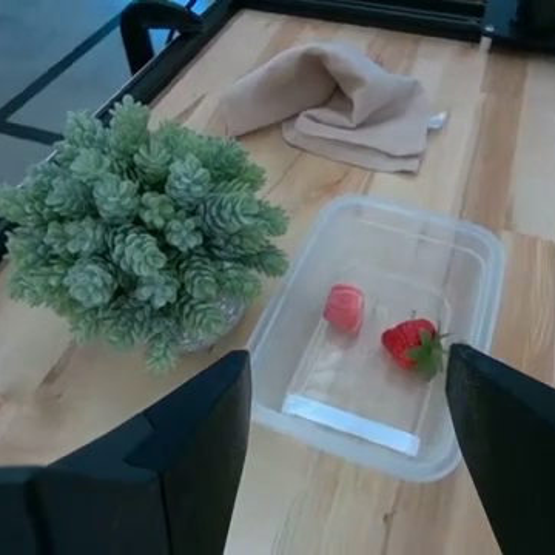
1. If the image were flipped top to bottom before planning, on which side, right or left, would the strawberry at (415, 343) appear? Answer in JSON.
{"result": "right"}
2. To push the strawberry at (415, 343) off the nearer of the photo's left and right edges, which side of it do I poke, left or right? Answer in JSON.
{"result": "left"}
